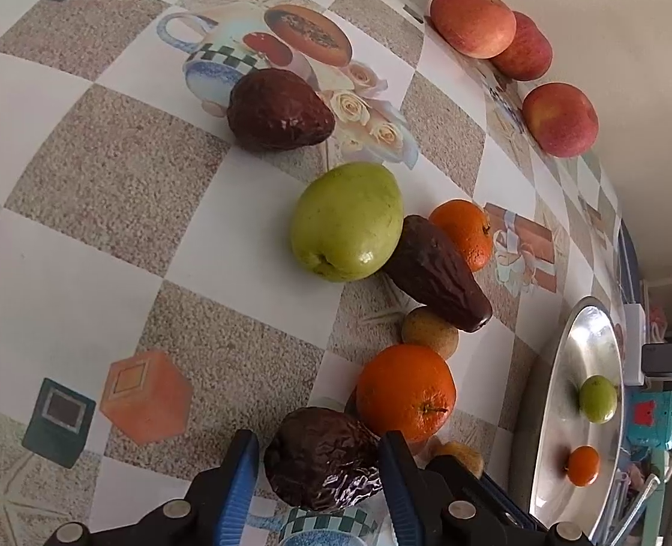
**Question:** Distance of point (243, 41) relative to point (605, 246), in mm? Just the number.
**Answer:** 474

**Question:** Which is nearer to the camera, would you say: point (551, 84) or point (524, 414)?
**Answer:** point (524, 414)

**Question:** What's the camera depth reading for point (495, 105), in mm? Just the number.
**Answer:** 263

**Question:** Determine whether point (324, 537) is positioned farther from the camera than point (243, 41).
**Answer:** no

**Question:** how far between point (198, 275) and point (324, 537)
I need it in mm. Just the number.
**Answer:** 114

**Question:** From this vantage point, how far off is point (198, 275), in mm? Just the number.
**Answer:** 119

